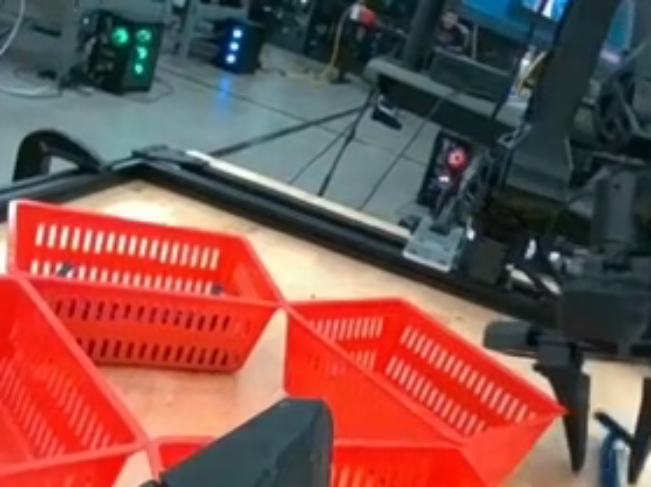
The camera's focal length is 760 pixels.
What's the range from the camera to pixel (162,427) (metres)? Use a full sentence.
Pixel (162,427) sits 0.426 m from the camera.

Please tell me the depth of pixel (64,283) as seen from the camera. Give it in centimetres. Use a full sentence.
From the viewpoint of this photo, pixel (64,283) is 42.6 cm away.

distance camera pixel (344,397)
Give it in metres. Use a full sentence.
Seen from the camera, pixel (344,397) lies at a depth of 0.429 m.

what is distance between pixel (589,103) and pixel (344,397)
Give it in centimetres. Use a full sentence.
Pixel (344,397) lies at a distance from pixel (589,103) of about 41.0 cm.

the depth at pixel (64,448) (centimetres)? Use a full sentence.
The depth of pixel (64,448) is 36.2 cm.

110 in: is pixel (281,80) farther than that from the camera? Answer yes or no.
Yes.

